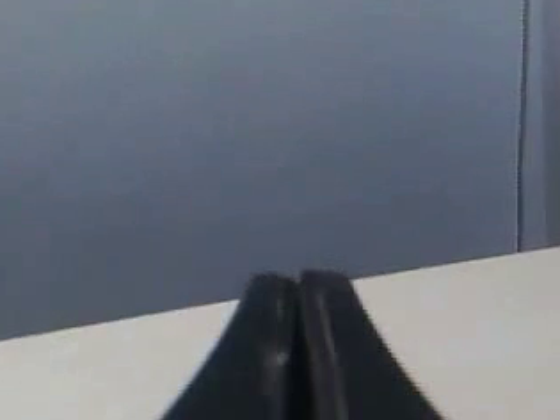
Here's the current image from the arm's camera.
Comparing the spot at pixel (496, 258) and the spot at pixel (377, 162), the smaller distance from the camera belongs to the spot at pixel (496, 258).
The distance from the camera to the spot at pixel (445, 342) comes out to sixty-three centimetres.
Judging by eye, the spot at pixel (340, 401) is nine centimetres from the camera.
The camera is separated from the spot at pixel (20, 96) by eighty-four centimetres.
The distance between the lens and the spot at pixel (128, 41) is eighty-four centimetres.
